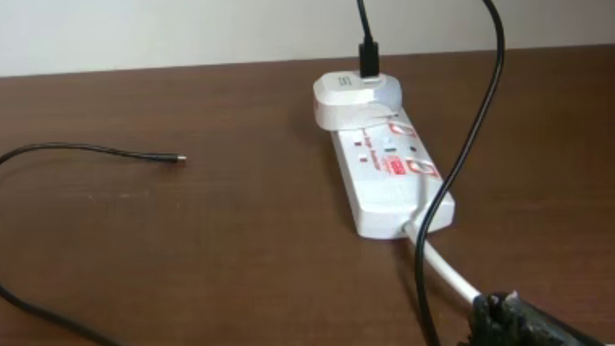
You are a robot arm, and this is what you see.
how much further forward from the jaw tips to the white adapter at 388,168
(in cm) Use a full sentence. The axial distance from the jaws to the white adapter at 388,168 is 25.7 centimeters.
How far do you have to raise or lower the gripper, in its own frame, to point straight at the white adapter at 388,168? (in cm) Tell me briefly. Move 11.5 centimeters down.
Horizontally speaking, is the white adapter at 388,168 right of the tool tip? yes
